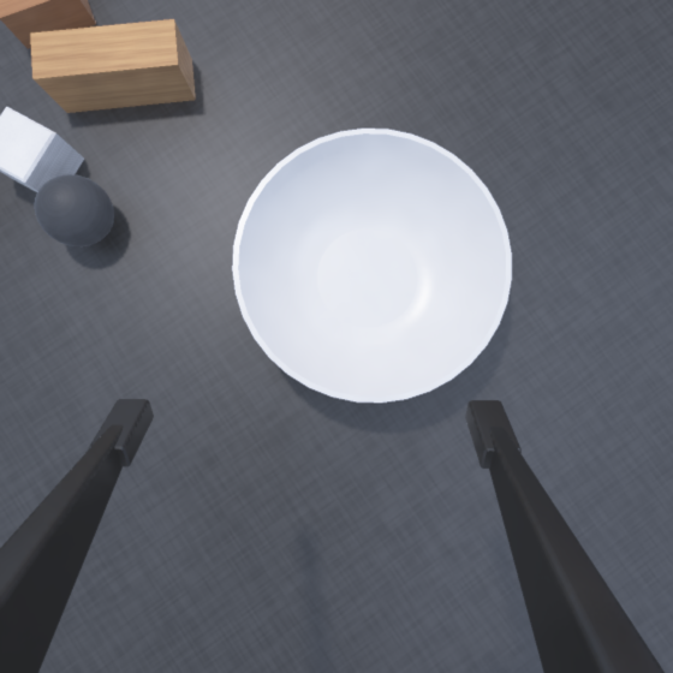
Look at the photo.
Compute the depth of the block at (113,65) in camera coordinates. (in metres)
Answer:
0.28 metres
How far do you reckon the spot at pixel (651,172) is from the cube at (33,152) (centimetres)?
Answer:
39 centimetres
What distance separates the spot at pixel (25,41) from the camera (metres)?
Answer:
0.32 metres
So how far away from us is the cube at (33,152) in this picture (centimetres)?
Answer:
28 centimetres
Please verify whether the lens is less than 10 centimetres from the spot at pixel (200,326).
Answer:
no
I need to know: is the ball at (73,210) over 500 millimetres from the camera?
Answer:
no
